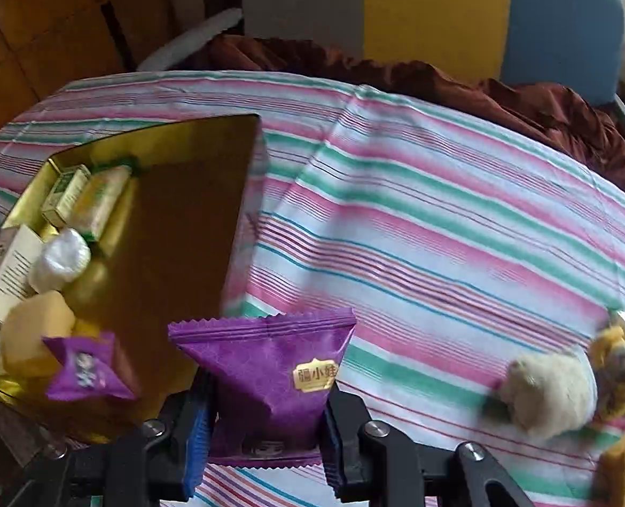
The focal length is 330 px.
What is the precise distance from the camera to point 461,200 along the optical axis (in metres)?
0.279

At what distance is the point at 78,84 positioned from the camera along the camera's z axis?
21.72 inches

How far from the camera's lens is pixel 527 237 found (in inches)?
10.18

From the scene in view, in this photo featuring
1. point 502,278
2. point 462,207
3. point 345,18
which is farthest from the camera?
point 345,18

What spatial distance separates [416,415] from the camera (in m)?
0.179

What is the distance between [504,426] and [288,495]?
0.146 m

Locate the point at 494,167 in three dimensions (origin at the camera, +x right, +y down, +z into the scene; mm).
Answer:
(199, -95, 308)

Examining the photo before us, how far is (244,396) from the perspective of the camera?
0.274ft

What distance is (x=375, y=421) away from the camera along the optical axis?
80 millimetres

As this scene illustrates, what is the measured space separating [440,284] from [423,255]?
0.027m

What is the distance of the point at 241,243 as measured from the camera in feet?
0.654

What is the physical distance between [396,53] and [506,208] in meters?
0.688

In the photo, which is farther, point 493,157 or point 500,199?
point 493,157

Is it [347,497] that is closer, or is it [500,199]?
[347,497]

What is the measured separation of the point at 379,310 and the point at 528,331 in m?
0.125

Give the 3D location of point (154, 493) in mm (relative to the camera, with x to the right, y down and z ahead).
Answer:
(-34, 54, 53)

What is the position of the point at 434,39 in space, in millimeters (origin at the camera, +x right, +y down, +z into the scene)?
(336, -556, 680)

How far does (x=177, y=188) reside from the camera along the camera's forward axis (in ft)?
0.970

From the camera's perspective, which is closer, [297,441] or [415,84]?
[297,441]

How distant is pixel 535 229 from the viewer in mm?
264

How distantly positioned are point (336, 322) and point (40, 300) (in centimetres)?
22.7

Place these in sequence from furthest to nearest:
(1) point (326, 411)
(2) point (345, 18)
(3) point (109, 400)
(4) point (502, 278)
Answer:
(2) point (345, 18) > (4) point (502, 278) > (3) point (109, 400) > (1) point (326, 411)

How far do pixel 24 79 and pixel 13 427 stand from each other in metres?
0.980
